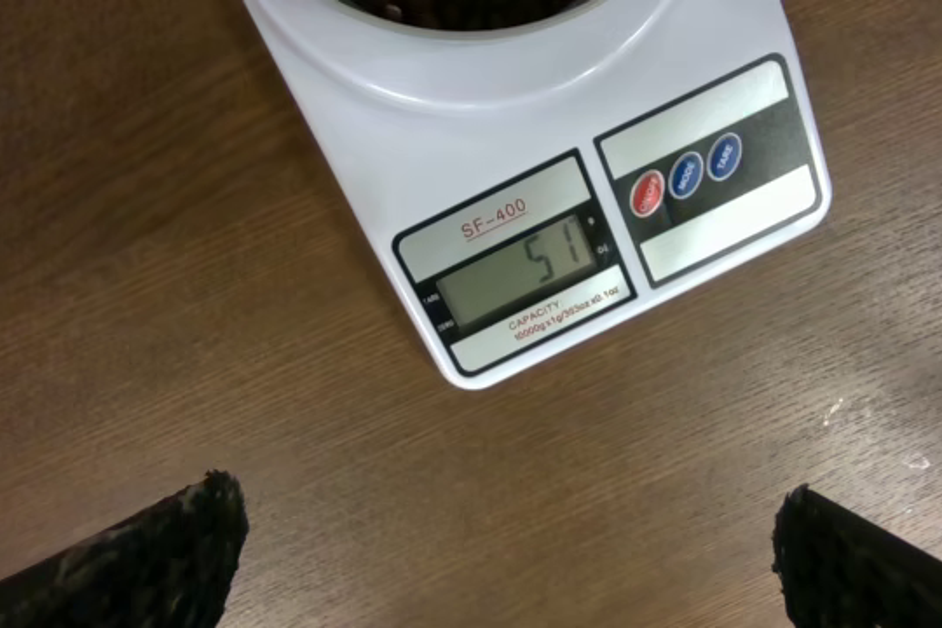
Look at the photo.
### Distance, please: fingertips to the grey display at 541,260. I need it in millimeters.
109 millimeters

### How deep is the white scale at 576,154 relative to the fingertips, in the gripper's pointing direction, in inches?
4.6 inches

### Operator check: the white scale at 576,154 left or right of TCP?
Right

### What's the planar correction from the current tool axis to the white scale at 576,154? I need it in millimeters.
Right: 19 millimeters; up: 39 millimeters

